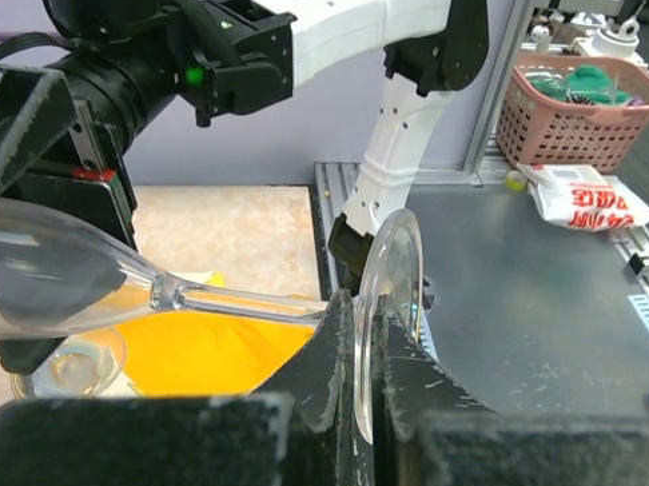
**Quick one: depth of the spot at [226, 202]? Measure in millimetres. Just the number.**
883

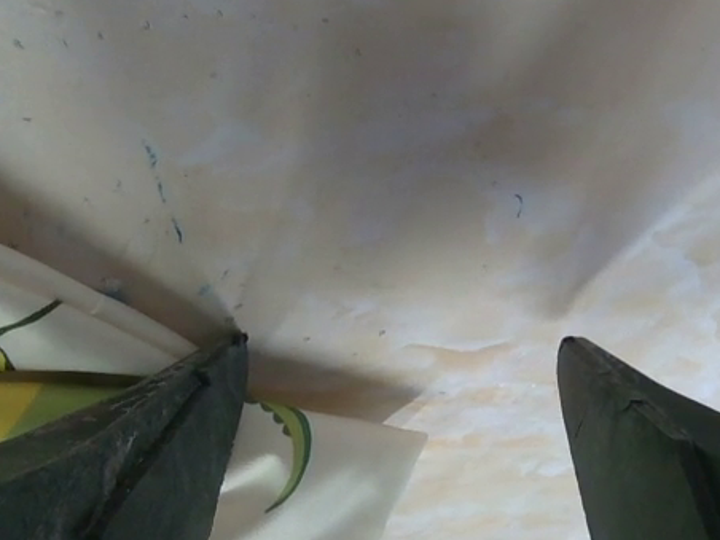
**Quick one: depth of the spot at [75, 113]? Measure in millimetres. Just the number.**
99

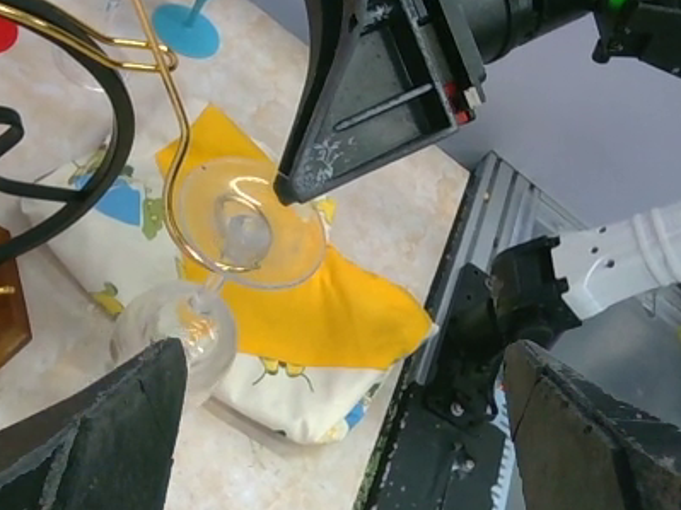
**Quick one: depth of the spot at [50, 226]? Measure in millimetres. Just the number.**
435

